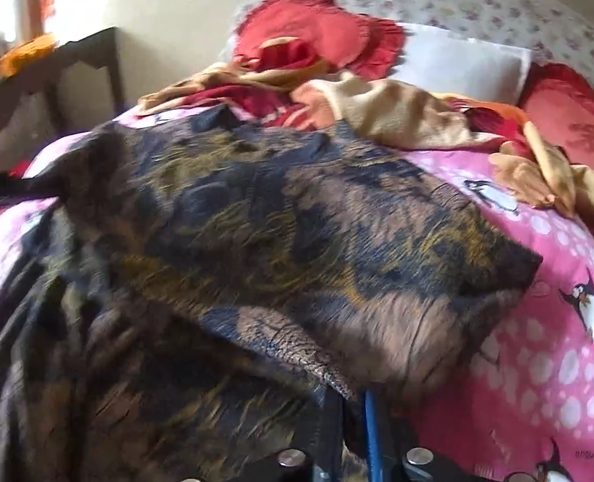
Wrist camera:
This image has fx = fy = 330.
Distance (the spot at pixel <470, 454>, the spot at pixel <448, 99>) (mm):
428
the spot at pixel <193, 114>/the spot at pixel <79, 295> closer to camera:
spot at pixel <79, 295>
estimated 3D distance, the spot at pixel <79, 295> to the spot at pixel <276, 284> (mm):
172
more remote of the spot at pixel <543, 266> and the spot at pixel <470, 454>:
spot at pixel <543, 266>
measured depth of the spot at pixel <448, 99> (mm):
394
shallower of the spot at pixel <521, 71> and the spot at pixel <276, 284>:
spot at pixel <276, 284>
